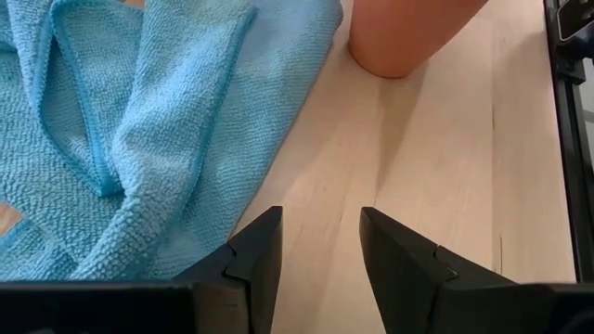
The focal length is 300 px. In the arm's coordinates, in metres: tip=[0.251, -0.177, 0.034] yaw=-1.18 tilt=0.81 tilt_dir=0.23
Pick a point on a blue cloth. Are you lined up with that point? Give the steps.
Blue cloth: at (139, 121)
Where the gripper would land, going straight down: (303, 247)
Offset right in the image ≈ -0.081 m
Offset up in the image ≈ 0.048 m
Image right, in the arm's axes = (cos(yaw), sin(yaw)) = (cos(-1.18), sin(-1.18)) = (0.381, -0.925)
Image up, in the arm's axes = (-sin(yaw), cos(yaw)) = (0.925, 0.381)
Move = offset right × image right + offset up × image up = -0.081 × (0.381, -0.925) + 0.048 × (0.925, 0.381) = (0.014, 0.093) m
Target = tip + move = (0.251, -0.177) + (0.014, 0.093) = (0.265, -0.084) m
Distance to move = √(0.014² + 0.093²) = 0.094 m
Lined up (within 0.02 m)? 0.094 ≥ 0.02, so no
